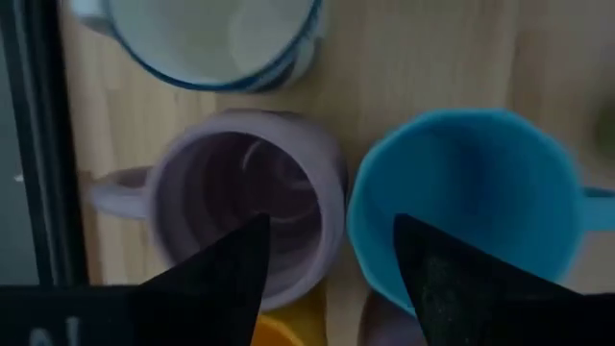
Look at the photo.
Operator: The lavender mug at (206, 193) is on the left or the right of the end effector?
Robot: Left
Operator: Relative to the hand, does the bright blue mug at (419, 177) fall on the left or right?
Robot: Right
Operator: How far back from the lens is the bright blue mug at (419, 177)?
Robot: 200 mm
